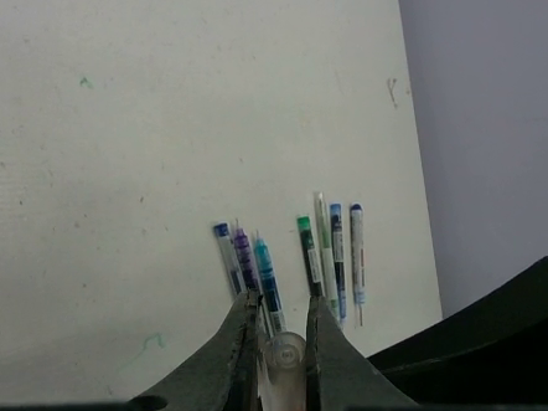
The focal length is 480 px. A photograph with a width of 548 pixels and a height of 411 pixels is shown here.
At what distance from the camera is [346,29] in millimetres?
569

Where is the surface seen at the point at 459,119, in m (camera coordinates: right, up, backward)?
(0.297, 0.138, -0.754)

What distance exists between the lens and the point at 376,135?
60.4cm

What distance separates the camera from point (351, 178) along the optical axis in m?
0.528

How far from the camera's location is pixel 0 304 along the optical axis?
0.220 meters

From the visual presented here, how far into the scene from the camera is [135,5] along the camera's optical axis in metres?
0.307

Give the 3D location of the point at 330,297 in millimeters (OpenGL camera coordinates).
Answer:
(53, -86, -448)

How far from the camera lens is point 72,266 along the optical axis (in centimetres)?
24.9

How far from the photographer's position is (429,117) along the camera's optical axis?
780mm

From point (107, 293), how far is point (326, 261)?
231mm

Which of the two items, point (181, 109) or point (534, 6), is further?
point (534, 6)

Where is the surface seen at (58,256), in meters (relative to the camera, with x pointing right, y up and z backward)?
(-0.104, -0.025, -0.245)

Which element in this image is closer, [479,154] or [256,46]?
[256,46]

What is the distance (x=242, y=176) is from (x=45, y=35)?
0.160 meters

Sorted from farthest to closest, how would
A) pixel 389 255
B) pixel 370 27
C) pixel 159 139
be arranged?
pixel 370 27
pixel 389 255
pixel 159 139

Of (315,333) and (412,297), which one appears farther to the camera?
(412,297)

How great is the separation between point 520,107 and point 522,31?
0.368ft

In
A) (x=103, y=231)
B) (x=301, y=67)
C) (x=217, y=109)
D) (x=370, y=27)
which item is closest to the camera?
(x=103, y=231)

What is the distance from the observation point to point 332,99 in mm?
516

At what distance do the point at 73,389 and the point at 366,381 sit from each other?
8.10 inches

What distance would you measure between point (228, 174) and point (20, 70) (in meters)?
0.151

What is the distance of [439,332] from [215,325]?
7.42 inches

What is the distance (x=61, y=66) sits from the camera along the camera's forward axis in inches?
10.24
